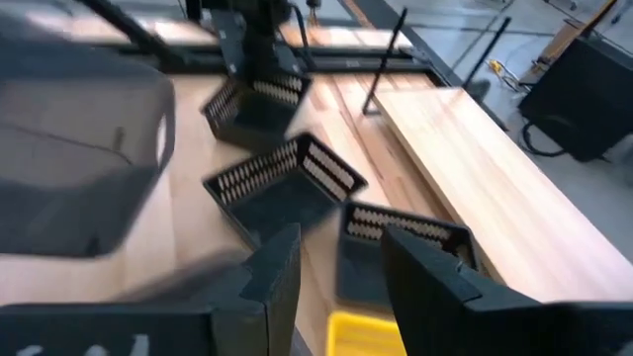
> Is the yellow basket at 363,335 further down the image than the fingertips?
yes
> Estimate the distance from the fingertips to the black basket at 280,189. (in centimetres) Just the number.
31.6
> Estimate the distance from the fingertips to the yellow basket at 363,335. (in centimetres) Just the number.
21.9
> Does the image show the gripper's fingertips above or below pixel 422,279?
above
